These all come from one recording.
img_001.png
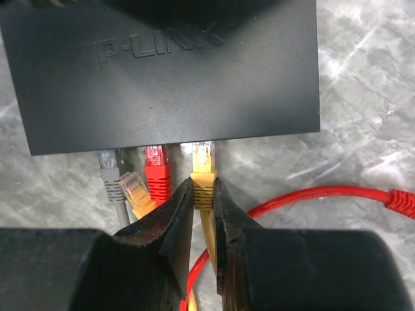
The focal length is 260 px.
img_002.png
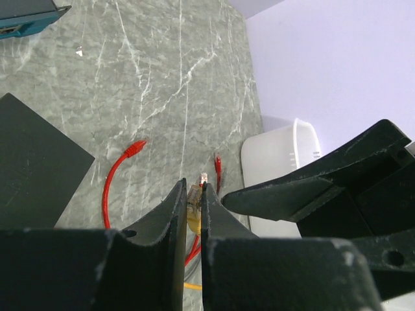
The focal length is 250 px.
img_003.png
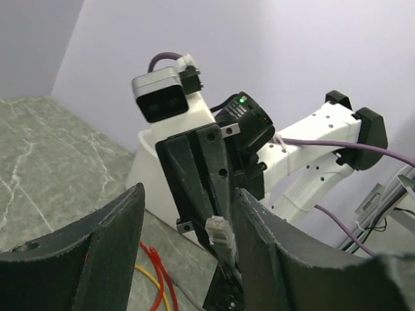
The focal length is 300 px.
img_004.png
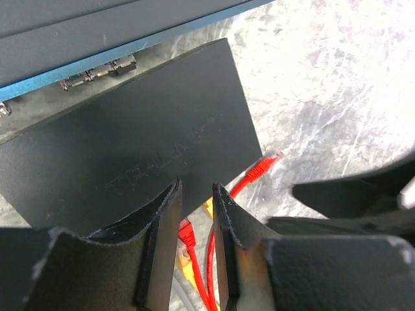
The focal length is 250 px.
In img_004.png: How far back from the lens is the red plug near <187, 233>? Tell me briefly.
Estimated at 7.7 inches.

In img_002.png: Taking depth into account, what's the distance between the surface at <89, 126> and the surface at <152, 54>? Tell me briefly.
Roughly 7.3 inches in a straight line.

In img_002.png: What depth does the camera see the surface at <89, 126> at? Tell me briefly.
12.2 inches, roughly.

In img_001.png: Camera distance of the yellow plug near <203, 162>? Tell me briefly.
Roughly 5.5 inches.

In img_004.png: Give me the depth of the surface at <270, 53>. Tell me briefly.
Looks like 9.2 inches.

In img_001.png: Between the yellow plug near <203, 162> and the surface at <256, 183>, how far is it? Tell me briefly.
Around 1.4 inches, point to point.

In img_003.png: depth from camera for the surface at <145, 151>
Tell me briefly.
Approximately 25.1 inches.

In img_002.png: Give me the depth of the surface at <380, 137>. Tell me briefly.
Looks like 6.2 inches.

